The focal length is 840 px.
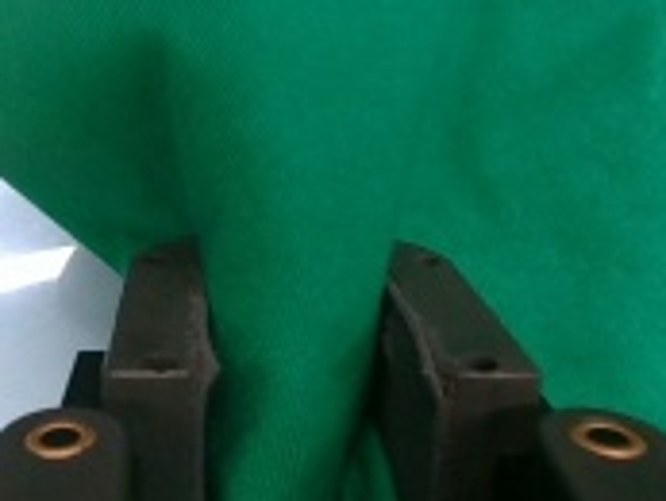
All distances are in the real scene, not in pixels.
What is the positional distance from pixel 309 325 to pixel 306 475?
0.62 inches

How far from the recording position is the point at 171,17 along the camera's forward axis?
0.09 m

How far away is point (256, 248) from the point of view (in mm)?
90

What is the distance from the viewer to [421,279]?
3.82 inches

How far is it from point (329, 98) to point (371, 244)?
0.02m

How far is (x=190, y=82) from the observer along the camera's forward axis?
0.293ft

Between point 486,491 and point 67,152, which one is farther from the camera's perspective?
point 67,152

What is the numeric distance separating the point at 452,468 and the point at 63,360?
0.10m

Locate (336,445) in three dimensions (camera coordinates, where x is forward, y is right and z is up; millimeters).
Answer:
(91, 0, -21)

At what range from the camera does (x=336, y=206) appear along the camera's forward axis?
9.2 centimetres

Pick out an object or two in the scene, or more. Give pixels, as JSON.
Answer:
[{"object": "green cloth", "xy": [637, 90]}]

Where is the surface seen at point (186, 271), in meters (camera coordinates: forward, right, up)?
(0.096, -0.017, -0.002)

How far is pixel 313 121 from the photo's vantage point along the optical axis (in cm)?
9.1

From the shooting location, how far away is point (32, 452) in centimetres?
6.6

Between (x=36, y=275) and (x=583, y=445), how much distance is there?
0.12m

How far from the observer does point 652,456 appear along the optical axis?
72 millimetres
